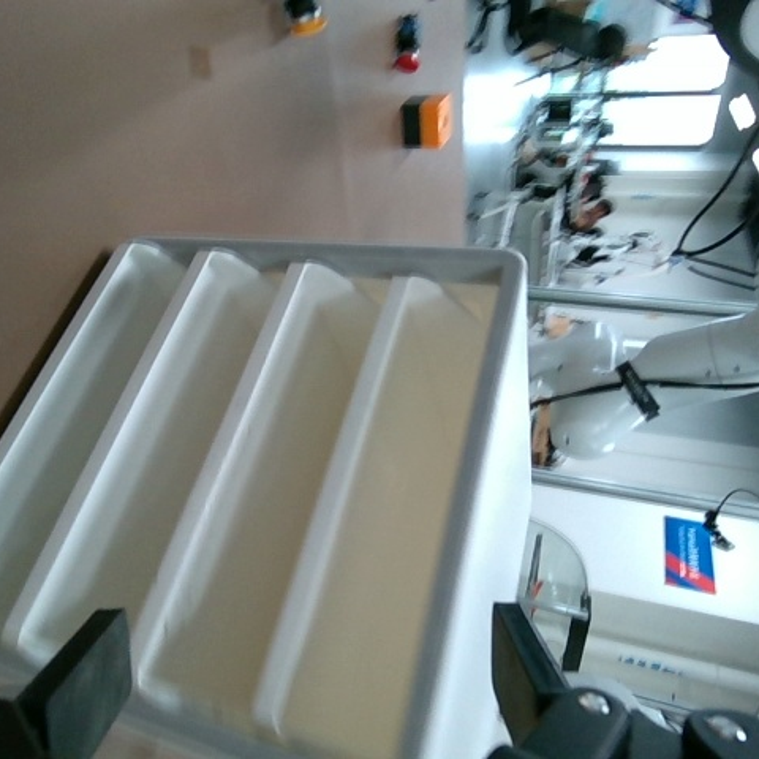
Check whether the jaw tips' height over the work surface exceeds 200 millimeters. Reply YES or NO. YES
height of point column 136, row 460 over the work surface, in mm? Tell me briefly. Measured up from the work surface, point column 136, row 460 is at 85 millimeters.
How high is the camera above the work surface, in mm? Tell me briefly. The lens's height over the work surface is 320 millimeters.
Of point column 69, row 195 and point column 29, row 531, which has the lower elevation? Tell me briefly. Of point column 69, row 195 and point column 29, row 531, point column 69, row 195 is lower.
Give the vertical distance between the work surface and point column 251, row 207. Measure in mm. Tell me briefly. Relative to the work surface, the height of point column 251, row 207 is 0 millimeters.
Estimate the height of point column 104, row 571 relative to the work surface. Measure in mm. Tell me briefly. Point column 104, row 571 is 91 millimeters above the work surface.
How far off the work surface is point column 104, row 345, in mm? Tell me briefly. Point column 104, row 345 is 24 millimeters above the work surface.
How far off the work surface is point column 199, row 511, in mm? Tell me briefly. Measured up from the work surface, point column 199, row 511 is at 149 millimeters.
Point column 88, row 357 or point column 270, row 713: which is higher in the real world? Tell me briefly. Of point column 88, row 357 and point column 270, row 713, point column 270, row 713 is higher.
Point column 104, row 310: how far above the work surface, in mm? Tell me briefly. Relative to the work surface, the height of point column 104, row 310 is 21 millimeters.
